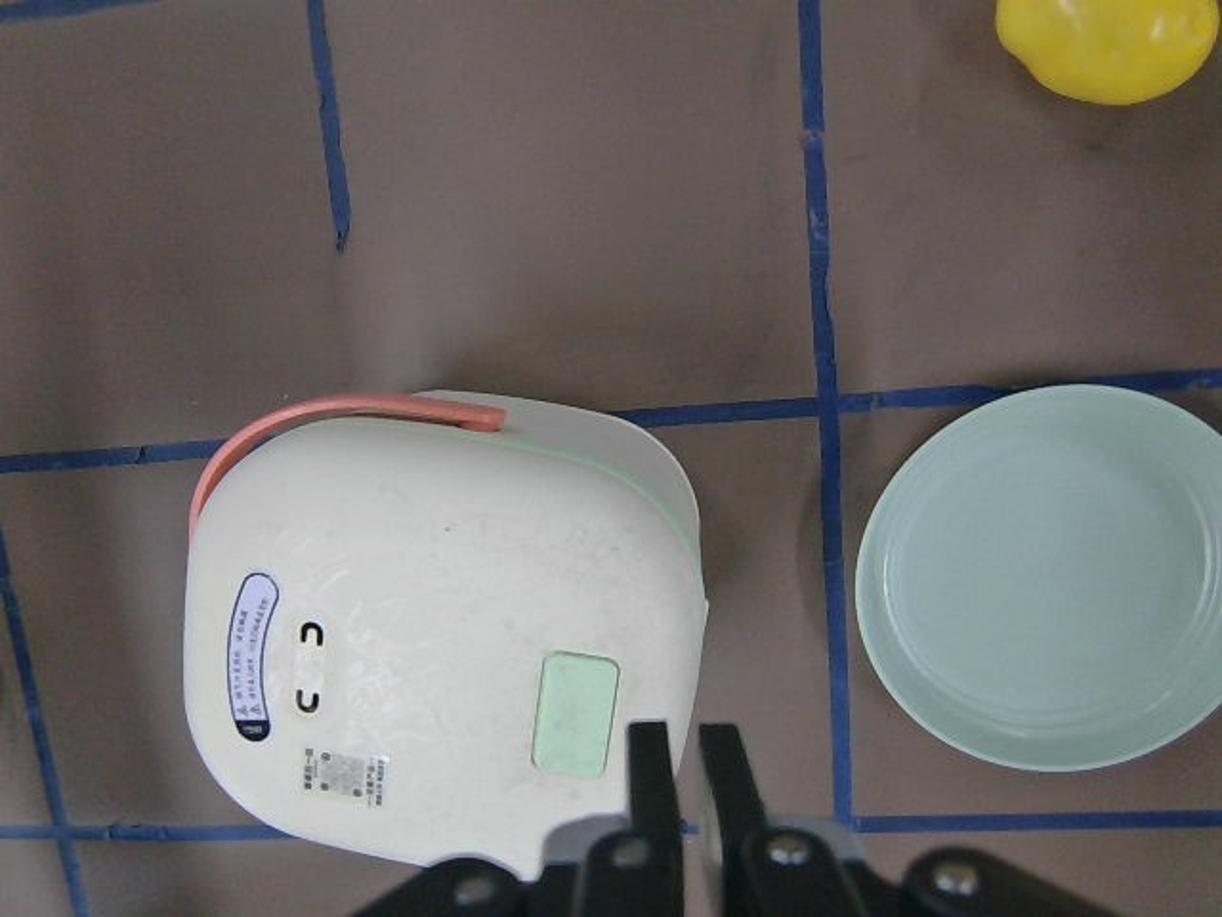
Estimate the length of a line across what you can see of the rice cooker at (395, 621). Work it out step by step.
Real size ≈ 18.3 cm
Opposite edges: (185, 593), (700, 663)
Size in the image = √((700 − 185)² + (663 − 593)²) = 520 px
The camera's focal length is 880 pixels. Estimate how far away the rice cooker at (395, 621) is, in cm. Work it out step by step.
Depth = focal length × real size ÷ size in the image = 880 × 18.3 ÷ 520 = 31.0 cm
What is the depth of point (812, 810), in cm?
49.6
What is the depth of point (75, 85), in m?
0.465
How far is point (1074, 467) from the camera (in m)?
0.435
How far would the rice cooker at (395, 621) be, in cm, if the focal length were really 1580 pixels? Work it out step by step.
Depth = focal length × real size ÷ size in the image = 1580 × 18.3 ÷ 520 = 55.6 cm
